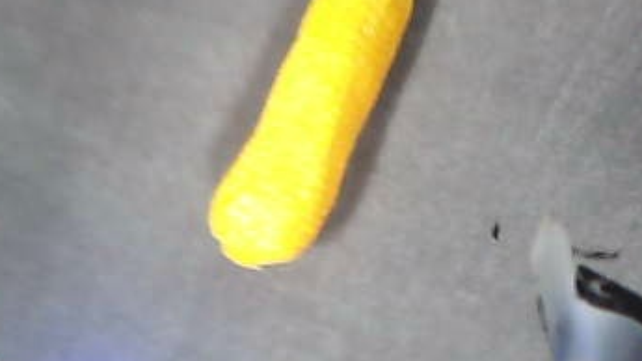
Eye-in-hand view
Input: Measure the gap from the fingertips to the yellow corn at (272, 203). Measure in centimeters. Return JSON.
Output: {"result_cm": 17.3}
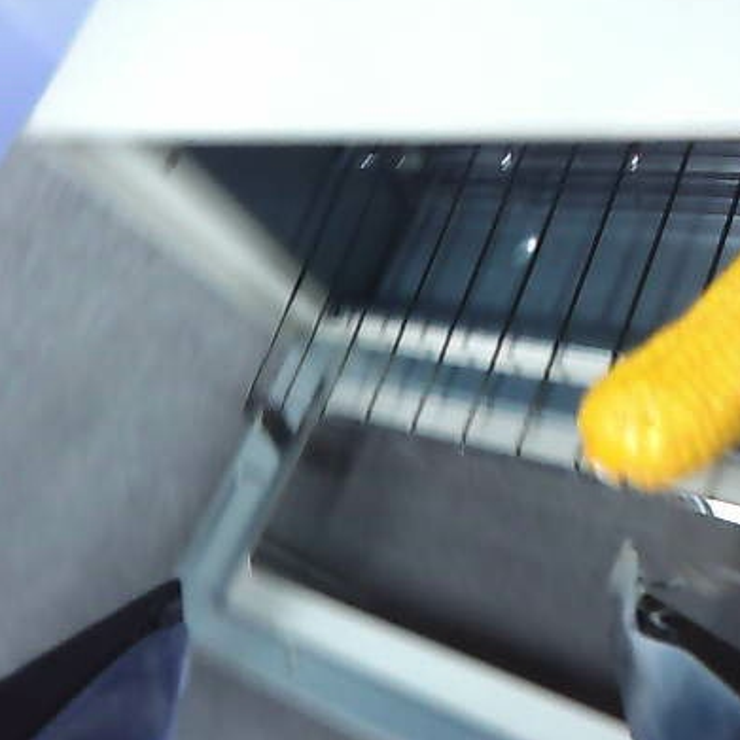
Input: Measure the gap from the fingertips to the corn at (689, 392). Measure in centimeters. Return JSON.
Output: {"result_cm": 13.1}
